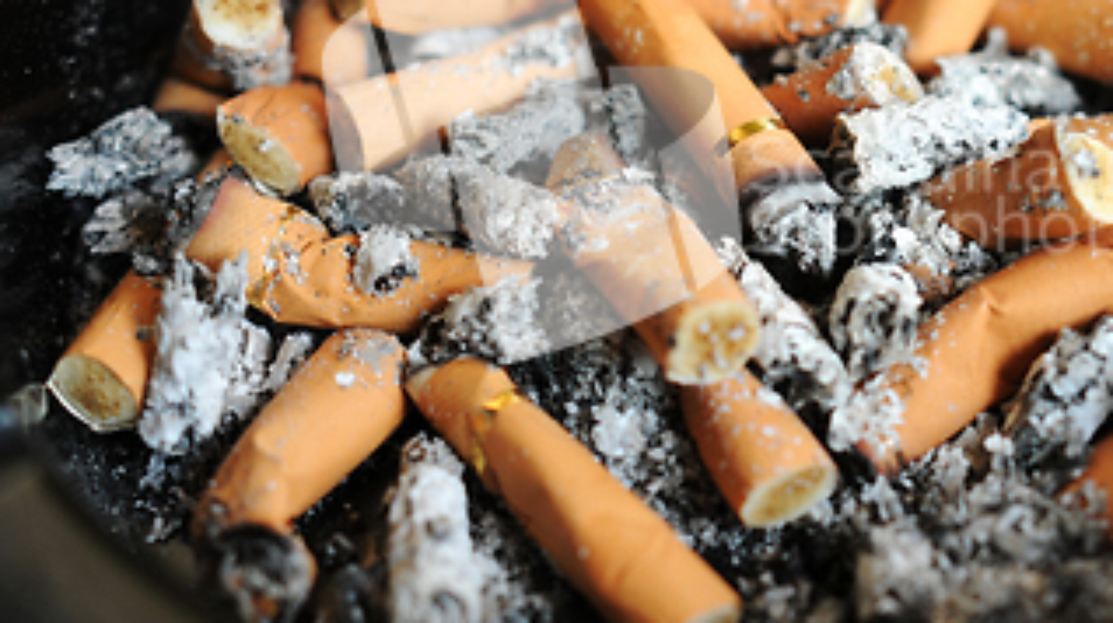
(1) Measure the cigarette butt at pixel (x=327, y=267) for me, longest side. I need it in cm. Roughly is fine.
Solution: Approx. 3 centimetres.
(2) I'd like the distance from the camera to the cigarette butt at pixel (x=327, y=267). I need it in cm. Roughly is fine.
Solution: Approx. 11 centimetres.
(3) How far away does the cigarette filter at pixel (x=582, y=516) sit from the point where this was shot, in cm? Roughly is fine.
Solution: Approx. 10 centimetres.
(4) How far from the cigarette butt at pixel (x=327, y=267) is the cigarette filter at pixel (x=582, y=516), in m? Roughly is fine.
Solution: Approx. 0.03 metres.
